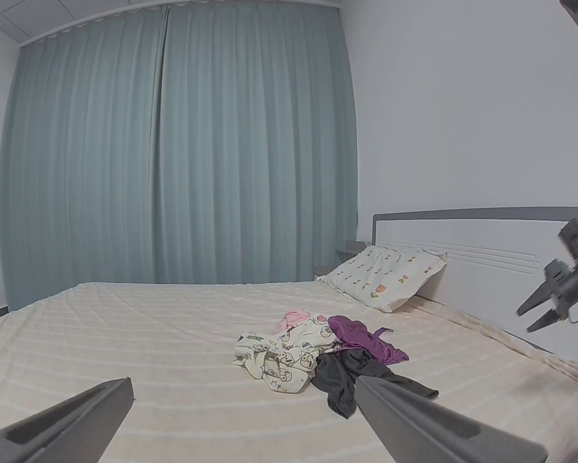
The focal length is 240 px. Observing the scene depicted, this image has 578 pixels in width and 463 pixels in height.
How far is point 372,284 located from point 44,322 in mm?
1479

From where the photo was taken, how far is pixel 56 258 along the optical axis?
149.7cm

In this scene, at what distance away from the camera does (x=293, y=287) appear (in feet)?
4.771

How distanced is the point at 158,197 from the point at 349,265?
1.458m

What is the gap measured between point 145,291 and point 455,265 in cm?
157.2

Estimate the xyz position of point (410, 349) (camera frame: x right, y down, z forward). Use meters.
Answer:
(0.391, 0.351, 0.684)

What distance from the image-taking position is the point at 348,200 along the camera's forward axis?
80.29 inches

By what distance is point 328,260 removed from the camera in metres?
2.049

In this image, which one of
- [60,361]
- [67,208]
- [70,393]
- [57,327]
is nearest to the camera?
[70,393]

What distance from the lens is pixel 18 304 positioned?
1.378m

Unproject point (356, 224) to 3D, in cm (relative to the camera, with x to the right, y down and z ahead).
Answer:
(56.0, -6.3, 203.8)

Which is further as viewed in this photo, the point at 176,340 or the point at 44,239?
the point at 44,239

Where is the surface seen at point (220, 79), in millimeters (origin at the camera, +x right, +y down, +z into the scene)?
(-508, -1259, 1792)

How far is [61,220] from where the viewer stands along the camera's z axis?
150.9 centimetres

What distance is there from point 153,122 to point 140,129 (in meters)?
0.118

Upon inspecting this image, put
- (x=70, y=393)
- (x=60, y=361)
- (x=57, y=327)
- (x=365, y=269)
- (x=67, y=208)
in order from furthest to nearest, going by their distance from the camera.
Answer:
(x=67, y=208) → (x=365, y=269) → (x=57, y=327) → (x=60, y=361) → (x=70, y=393)

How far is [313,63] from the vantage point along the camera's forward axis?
1.951 meters

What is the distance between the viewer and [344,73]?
6.556 feet

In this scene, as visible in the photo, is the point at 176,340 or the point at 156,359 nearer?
the point at 156,359

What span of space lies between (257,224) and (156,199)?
0.813m

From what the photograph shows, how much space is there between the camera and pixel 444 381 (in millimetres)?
503

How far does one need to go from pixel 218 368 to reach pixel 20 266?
2437mm
